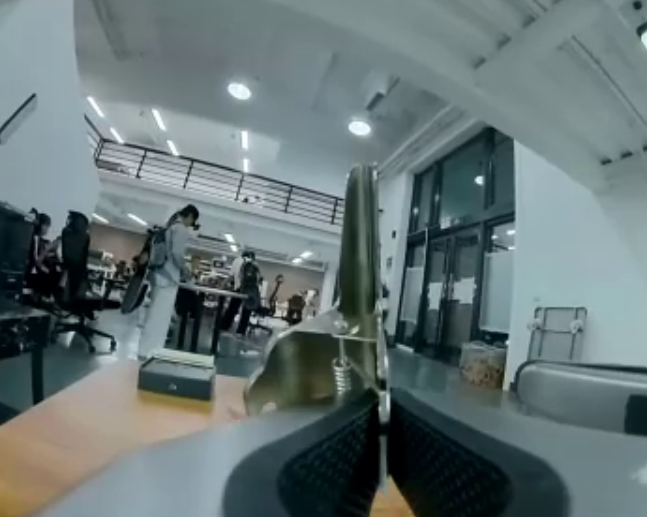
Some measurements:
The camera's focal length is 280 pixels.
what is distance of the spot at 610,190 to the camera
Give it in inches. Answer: The depth is 74.0 inches.
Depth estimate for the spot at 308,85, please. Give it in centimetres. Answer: Roughly 546.7 centimetres from the viewpoint.
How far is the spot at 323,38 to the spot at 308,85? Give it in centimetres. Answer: 470.3 centimetres or so.
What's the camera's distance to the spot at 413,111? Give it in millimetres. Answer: 5324 millimetres, roughly.
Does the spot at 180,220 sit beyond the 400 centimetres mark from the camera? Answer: No
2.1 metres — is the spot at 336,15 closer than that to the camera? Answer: Yes
